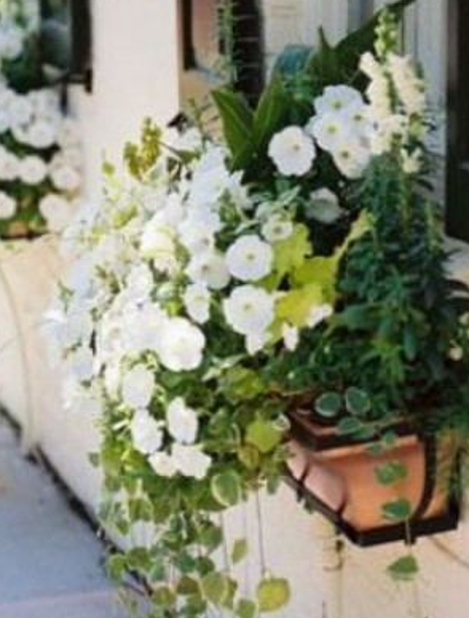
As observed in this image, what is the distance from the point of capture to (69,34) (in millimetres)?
5427

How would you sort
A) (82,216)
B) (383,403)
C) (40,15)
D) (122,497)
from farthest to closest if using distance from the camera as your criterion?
(40,15) > (122,497) > (82,216) > (383,403)

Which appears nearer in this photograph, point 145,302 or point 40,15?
point 145,302

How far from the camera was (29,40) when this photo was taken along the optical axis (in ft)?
19.0

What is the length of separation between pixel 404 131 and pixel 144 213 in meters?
0.58

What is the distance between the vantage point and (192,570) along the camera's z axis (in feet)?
11.3

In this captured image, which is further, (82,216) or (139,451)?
(82,216)

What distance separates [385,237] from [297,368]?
245mm

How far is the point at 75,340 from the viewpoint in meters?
3.59

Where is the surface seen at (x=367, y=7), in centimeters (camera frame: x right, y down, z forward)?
(25, -57, 389)

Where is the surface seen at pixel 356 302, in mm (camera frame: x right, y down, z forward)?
(189, -10, 3183)

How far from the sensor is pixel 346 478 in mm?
3202

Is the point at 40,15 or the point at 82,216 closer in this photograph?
the point at 82,216

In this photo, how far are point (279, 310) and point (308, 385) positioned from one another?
0.13 meters

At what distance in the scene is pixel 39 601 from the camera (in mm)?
5101

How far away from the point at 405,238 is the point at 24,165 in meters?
2.49

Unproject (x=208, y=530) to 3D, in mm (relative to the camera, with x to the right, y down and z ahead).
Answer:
(-43, 365, 3404)

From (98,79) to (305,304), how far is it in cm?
234

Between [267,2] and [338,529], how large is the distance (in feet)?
3.80

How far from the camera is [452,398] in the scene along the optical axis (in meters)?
3.19

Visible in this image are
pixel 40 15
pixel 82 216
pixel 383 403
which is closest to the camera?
pixel 383 403

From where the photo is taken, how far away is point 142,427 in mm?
3230

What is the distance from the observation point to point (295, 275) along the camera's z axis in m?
3.17
